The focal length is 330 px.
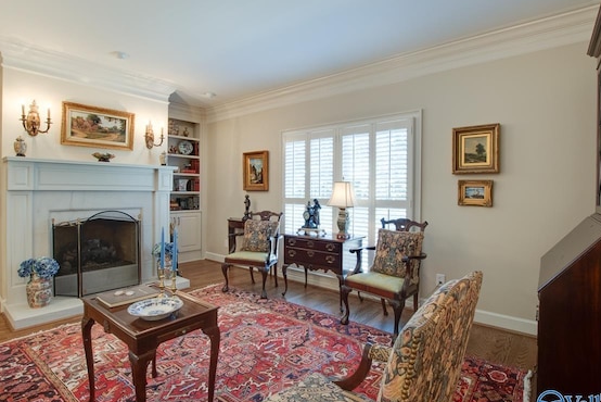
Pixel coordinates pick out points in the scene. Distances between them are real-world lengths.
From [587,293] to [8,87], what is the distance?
5.16m

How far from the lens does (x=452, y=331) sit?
1.06 m

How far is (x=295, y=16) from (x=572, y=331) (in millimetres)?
2946

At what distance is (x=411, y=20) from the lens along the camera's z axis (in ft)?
9.66

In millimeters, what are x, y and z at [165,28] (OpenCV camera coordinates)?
(-1280, -1628, 3081)

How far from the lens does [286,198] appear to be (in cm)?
499

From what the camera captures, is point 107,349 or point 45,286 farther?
point 45,286

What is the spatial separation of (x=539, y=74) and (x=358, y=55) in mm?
1749

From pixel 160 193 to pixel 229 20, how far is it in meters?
2.65

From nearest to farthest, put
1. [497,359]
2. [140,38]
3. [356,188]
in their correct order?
[497,359], [140,38], [356,188]

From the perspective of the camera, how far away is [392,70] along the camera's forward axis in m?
3.88

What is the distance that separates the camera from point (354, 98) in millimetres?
4251

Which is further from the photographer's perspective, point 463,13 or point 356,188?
point 356,188

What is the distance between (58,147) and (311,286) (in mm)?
3616

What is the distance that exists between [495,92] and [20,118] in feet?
16.3

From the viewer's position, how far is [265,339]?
296cm

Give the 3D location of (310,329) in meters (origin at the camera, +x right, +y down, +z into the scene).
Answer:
(0.10, 1.23, 3.19)

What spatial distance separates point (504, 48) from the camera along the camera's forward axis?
3.17 m

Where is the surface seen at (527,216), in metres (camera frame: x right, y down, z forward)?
(2.11, 0.15, 3.11)

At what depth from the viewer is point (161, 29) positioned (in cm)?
310

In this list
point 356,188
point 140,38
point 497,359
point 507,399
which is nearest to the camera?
point 507,399

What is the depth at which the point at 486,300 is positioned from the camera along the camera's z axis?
3.33m

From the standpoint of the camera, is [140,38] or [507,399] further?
[140,38]
